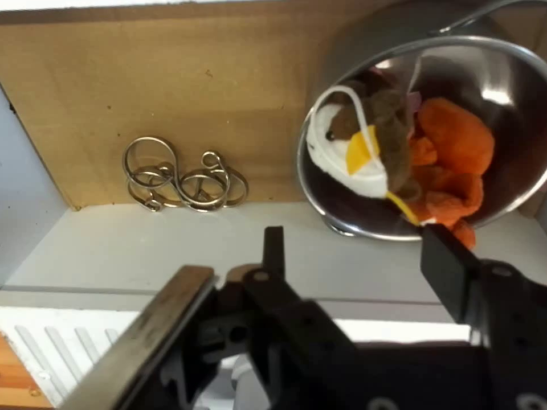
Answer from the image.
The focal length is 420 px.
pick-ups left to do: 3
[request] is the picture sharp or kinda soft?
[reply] it's a bit soft and low-res, but the main things are still easy to make out.
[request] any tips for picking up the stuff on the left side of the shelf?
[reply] pinch one of the metal rings firmly and lift slowly, since they look linked and could swing or snag.
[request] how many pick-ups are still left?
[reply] there are 3 pick-ups left.
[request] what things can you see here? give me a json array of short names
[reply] ["linked metal rings", "shiny metal pot", "brown and white plush toy", "orange plush toy", "white shelf", "black gripper"]
[request] Is it pixel (x=74, y=336) or the brown teddy bear at (x=396, y=136) that's closer to the camera? Reply in plain English.
[reply] Between pixel (x=74, y=336) and the brown teddy bear at (x=396, y=136), the one more in the foreground is the brown teddy bear at (x=396, y=136).
